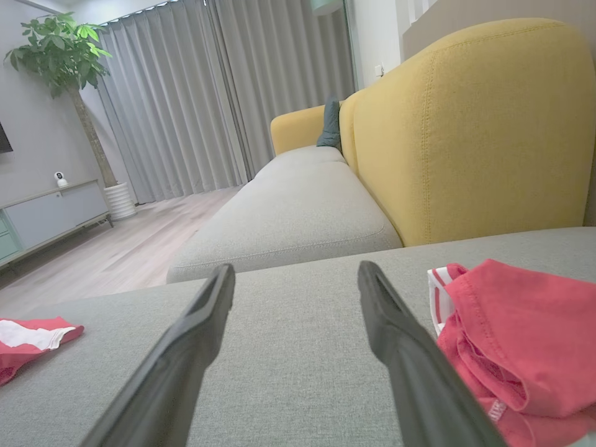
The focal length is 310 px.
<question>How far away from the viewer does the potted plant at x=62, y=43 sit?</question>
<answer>2.74m</answer>
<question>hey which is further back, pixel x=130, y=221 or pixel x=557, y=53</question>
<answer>pixel x=130, y=221</answer>
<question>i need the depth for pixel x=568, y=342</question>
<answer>0.18m</answer>
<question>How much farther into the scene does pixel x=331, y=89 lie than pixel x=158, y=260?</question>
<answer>1.84m</answer>
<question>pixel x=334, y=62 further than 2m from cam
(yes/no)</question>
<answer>yes</answer>
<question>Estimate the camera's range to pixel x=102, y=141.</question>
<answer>3.55m</answer>
